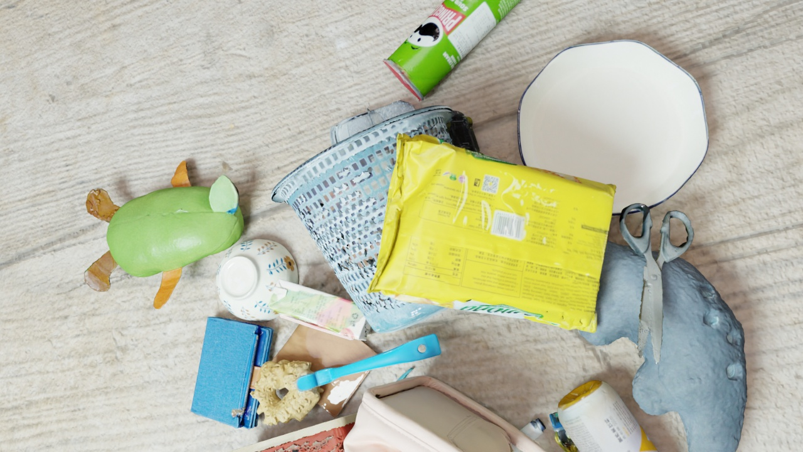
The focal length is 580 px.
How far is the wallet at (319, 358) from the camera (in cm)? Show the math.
Edges: (291, 334), (359, 386)
Actual size ~ 11.1 cm
Size in the image = sqrt((359 - 291)**2 + (386 - 334)**2) = 86 px
Distance from the camera = focal length * actual size / size in the image = 580 * 11.1 / 86 = 74.9 cm
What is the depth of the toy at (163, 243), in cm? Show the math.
Edges: (88, 212), (242, 212)
Actual size ~ 21.4 cm
Size in the image = 242 - 88 = 154 px
Distance from the camera = focal length * actual size / size in the image = 580 * 21.4 / 154 = 80.6 cm
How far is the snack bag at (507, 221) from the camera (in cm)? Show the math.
Edges: (385, 211), (604, 254)
Actual size ~ 21.4 cm
Size in the image = sqrt((604 - 385)**2 + (254 - 211)**2) = 223 px
Distance from the camera = focal length * actual size / size in the image = 580 * 21.4 / 223 = 55.7 cm
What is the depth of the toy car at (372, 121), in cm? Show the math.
Edges: (330, 137), (409, 102)
Actual size ~ 11.3 cm
Size in the image = sqrt((409 - 330)**2 + (137 - 102)**2) = 86 px
Distance from the camera = focal length * actual size / size in the image = 580 * 11.3 / 86 = 76.2 cm
